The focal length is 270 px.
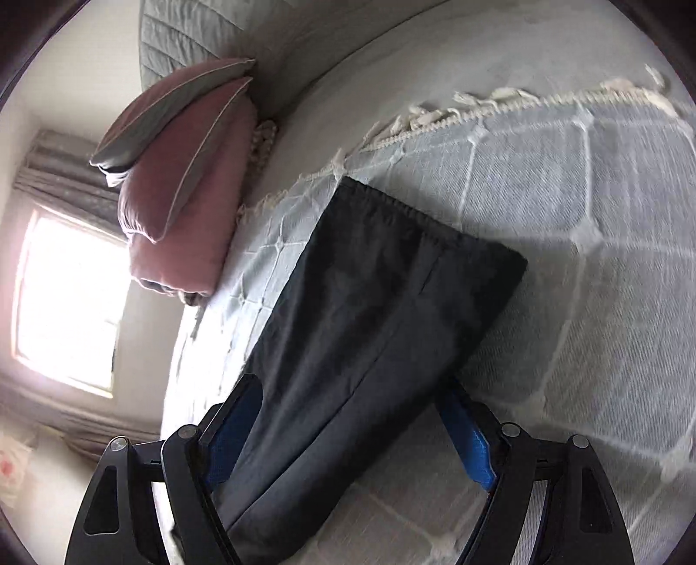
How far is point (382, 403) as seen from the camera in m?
0.12

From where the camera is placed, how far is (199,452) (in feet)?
0.21

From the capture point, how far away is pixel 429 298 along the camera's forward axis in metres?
0.12

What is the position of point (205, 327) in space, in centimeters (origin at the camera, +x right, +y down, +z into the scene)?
(-33.9, 5.6, 57.2)

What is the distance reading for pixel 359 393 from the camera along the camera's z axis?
0.424 ft

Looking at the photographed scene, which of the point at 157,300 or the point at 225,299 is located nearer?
the point at 225,299

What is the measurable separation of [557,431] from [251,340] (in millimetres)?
299

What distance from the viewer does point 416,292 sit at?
0.13 metres

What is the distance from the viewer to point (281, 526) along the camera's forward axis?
12.7 cm

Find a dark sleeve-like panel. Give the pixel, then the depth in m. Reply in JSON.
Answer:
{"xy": [374, 330], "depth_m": 0.143}

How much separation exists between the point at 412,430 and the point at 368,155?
0.22 metres

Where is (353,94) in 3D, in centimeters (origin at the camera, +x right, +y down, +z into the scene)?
(0.7, -30.2, 30.2)

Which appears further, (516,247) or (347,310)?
(347,310)

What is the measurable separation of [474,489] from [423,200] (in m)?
0.16

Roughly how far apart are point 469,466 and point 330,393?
93 millimetres

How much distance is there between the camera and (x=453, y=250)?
119 mm

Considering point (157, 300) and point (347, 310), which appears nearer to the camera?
point (347, 310)

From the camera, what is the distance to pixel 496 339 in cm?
10.2
